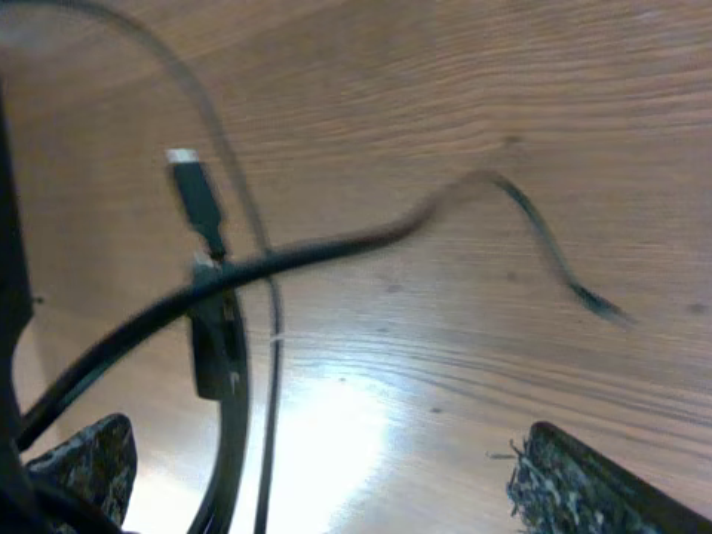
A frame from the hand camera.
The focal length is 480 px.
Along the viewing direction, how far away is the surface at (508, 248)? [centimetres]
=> Roughly 29.0 centimetres from the viewpoint.
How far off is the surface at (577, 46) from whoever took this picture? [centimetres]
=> About 24.6 centimetres.
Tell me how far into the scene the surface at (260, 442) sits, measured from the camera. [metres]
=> Roughly 0.480 metres from the viewpoint.
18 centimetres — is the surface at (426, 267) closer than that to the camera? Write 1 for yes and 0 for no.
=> 0
